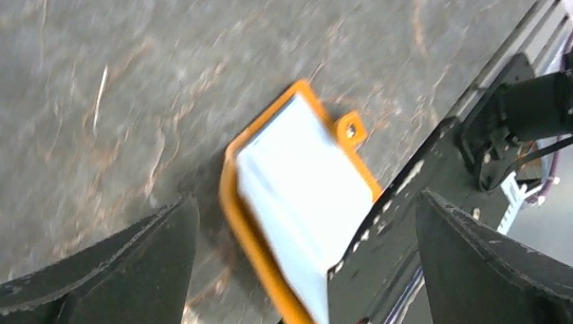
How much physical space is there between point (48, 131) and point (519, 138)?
0.413m

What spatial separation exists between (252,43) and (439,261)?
0.209 meters

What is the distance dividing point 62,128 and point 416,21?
31.3 centimetres

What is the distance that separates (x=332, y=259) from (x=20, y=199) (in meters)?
0.174

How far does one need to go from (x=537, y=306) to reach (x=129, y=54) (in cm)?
22.7

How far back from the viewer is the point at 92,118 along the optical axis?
228 millimetres

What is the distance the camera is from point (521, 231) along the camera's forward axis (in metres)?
0.459

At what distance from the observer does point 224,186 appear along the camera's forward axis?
0.851 ft

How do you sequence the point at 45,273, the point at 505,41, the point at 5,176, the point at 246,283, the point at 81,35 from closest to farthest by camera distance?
the point at 45,273, the point at 5,176, the point at 81,35, the point at 246,283, the point at 505,41

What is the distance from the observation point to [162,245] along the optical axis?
11.4 centimetres

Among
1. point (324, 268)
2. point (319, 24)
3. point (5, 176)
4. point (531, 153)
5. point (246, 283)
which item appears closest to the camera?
point (5, 176)

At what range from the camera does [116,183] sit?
0.230m

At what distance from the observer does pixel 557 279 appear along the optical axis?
3.07 inches

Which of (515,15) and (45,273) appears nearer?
(45,273)

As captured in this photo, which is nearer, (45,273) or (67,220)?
(45,273)

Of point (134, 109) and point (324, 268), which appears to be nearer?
point (134, 109)

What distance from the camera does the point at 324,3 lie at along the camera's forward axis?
1.110 feet

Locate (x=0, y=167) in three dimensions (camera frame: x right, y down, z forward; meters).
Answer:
(-0.123, 0.002, 0.203)

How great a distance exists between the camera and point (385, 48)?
1.225 ft

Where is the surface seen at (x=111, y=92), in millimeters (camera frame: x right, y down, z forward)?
(-88, -36, 235)

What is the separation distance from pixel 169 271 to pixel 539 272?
86 mm

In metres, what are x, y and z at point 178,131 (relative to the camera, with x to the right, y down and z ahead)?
(-0.059, -0.017, 0.254)

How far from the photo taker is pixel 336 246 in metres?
0.294
